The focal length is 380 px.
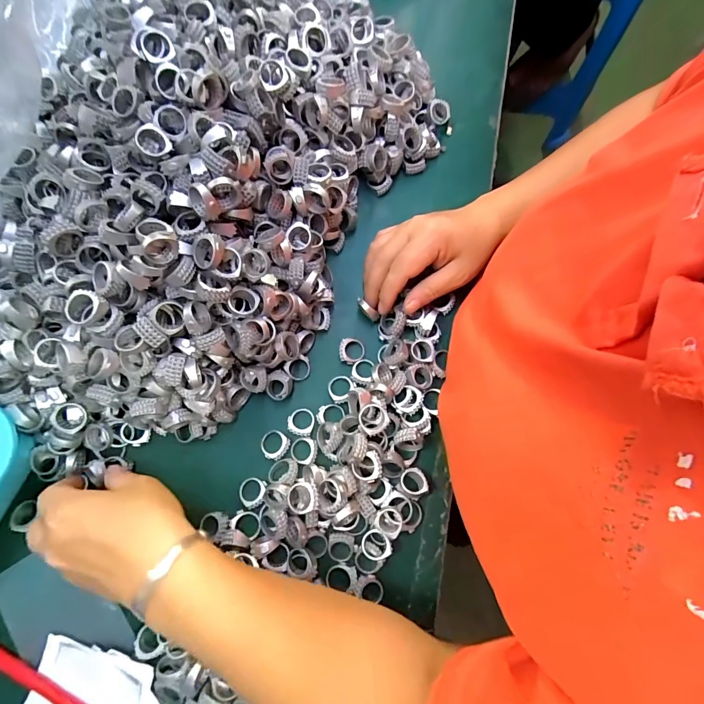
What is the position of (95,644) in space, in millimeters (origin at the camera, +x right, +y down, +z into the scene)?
(-200, 227, 295)

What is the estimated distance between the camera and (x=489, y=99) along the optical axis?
0.406 metres

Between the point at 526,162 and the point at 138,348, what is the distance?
1222mm

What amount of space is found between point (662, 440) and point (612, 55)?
3.919 feet

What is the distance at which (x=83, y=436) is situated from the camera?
307mm

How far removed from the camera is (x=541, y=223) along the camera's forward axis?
261 millimetres

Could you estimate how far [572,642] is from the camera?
5.67 inches

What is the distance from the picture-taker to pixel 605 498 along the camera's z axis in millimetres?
144

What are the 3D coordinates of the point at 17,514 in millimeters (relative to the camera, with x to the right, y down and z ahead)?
(-278, 135, 315)

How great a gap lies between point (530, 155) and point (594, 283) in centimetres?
112.2

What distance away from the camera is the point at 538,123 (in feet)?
3.350

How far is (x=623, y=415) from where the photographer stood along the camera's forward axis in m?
0.158

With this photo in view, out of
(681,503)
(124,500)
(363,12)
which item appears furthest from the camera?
(363,12)

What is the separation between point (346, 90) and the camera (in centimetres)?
31.6

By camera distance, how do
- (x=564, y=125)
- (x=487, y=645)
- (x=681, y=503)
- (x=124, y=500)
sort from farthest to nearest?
1. (x=564, y=125)
2. (x=124, y=500)
3. (x=487, y=645)
4. (x=681, y=503)

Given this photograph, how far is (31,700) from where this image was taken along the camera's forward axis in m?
0.287

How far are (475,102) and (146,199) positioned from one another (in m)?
0.347

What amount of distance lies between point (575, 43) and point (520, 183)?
79.3cm

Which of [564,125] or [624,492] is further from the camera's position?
[564,125]

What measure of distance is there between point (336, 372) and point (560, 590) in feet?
0.760

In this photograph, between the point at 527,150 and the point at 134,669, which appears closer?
the point at 134,669

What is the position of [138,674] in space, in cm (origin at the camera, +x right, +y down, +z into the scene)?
(-16.1, 24.3, 28.6)
